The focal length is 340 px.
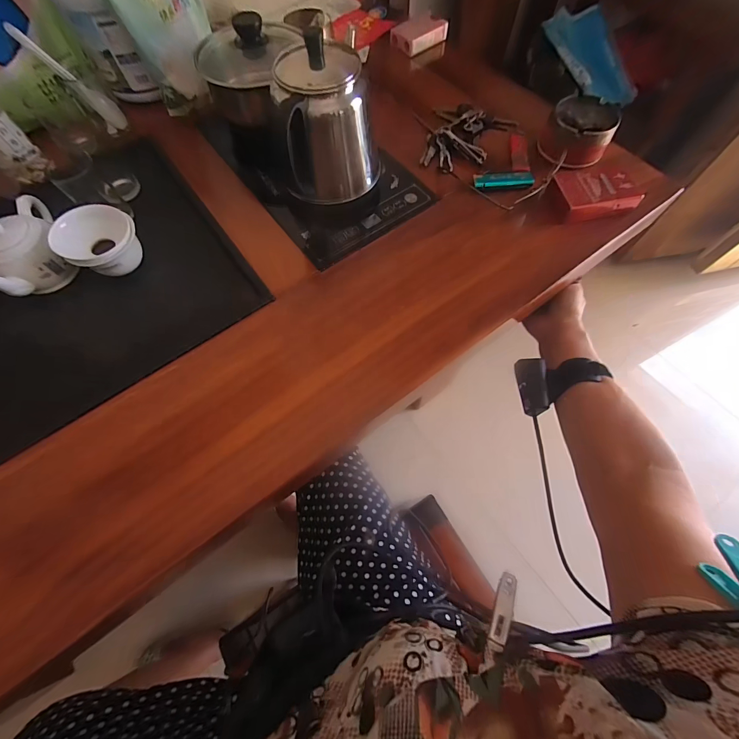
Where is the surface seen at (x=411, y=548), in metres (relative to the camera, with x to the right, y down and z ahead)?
(0.061, 0.259, 0.486)

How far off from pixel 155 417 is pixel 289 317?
163mm

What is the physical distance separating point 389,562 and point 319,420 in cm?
25.2

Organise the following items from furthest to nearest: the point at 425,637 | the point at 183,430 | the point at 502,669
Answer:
the point at 183,430 > the point at 425,637 > the point at 502,669

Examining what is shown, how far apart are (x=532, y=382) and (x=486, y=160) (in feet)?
1.005

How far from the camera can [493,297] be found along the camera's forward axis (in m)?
0.378

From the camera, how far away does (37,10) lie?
1.511 ft

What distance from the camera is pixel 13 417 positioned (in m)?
0.388

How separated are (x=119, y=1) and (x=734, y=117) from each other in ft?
3.414

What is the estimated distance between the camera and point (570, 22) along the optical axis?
0.746m

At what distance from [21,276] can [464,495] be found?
894mm

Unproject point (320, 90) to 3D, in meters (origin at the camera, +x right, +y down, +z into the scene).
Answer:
(-0.049, -0.281, 0.339)

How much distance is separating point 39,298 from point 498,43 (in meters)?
1.045

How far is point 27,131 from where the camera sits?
466mm

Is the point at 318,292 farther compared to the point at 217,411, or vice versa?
the point at 318,292

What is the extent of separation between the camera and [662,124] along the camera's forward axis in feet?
2.529

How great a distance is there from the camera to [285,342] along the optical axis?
35.9 centimetres

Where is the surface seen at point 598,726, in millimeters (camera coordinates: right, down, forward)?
(108, 169, 159)

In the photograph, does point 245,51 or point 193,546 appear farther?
point 245,51

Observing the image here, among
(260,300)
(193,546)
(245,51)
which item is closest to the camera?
(193,546)

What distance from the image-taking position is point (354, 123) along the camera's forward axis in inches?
14.61

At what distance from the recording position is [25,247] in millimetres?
370
